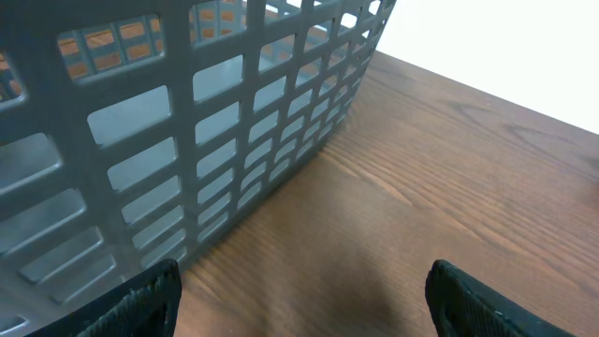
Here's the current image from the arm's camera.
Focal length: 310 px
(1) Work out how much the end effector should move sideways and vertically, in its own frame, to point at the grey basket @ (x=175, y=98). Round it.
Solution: 4 centimeters to the left; 5 centimeters up
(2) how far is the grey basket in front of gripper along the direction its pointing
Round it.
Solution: 4 centimeters
